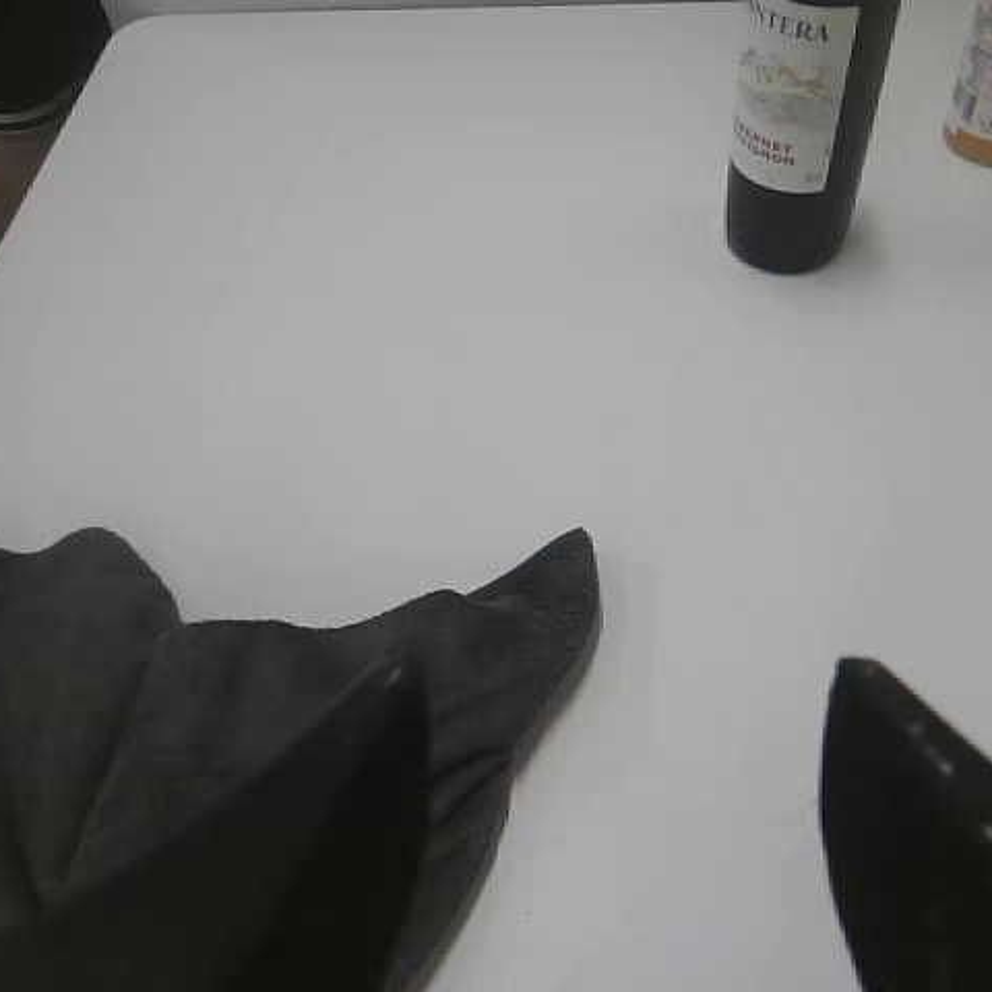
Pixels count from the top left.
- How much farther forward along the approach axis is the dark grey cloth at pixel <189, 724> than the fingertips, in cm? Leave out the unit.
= 14.9
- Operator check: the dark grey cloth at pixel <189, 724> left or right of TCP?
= left
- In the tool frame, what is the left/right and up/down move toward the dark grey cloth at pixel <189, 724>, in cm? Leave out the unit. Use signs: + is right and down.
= -12.3, 10.0
